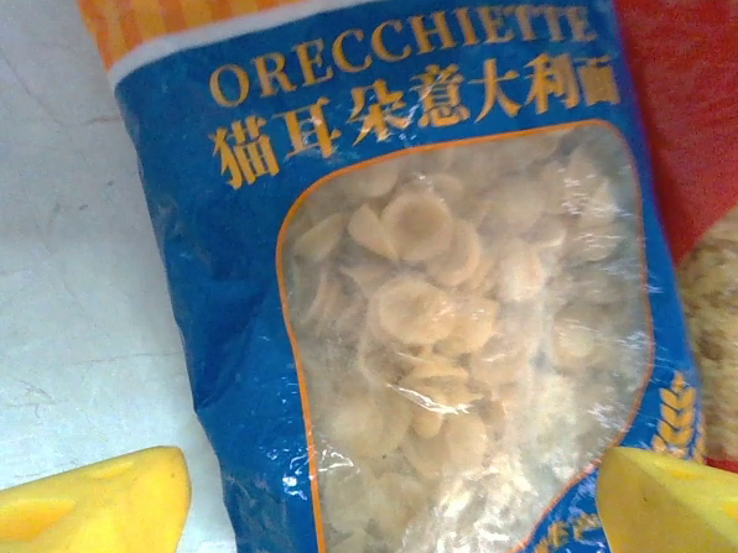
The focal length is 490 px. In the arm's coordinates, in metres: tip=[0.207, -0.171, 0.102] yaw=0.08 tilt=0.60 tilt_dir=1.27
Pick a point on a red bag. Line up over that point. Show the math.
Red bag: at (711, 55)
Where the gripper would land: (351, 429)
Offset right in the picture ≈ 0.127 m
Offset up in the picture ≈ 0.125 m
Picture right, in the arm's axes = (cos(yaw), sin(yaw)) = (cos(0.08), sin(0.08)) = (0.997, 0.080)
Picture up, in the arm's axes = (-sin(yaw), cos(yaw)) = (-0.080, 0.997)
Move = offset right × picture right + offset up × picture up = 0.127 × (0.997, 0.080) + 0.125 × (-0.080, 0.997) = (0.117, 0.135) m
Goal = tip + move = (0.207, -0.171) + (0.117, 0.135) = (0.324, -0.036) m
Length of the move = √(0.117² + 0.135²) = 0.179 m
Lined up before moving (within 0.02 m)? 0.179 ≥ 0.02, so no
